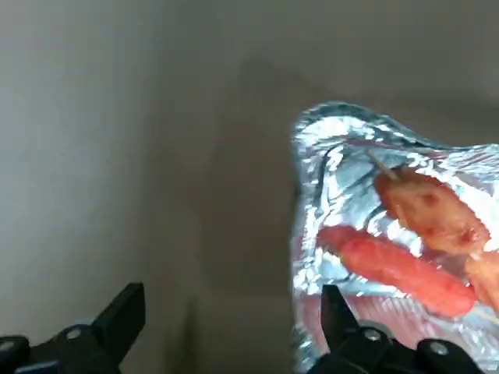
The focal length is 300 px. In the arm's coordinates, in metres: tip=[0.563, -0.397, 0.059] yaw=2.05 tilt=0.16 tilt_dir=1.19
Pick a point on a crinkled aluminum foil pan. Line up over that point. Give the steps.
Crinkled aluminum foil pan: at (335, 132)
Going straight down, the gripper lands at: (231, 243)
Gap right in the image: about 0.068 m
Gap up in the image: about 0.076 m
Image right, in the arm's axes = (cos(yaw), sin(yaw)) = (cos(2.05), sin(2.05)) = (-0.461, 0.887)
Image up, in the arm's axes = (-sin(yaw), cos(yaw)) = (-0.887, -0.461)
Move = gap right * image right + gap up * image up = 0.068 * (-0.461, 0.887) + 0.076 * (-0.887, -0.461) = (-0.099, 0.025) m
Goal = tip + move = (0.563, -0.397) + (-0.099, 0.025) = (0.464, -0.372) m
Distance to move = sqrt((-0.099)^2 + 0.025^2) = 0.102 m
Lined up already (within 0.02 m)? 0.102 >= 0.02, so no
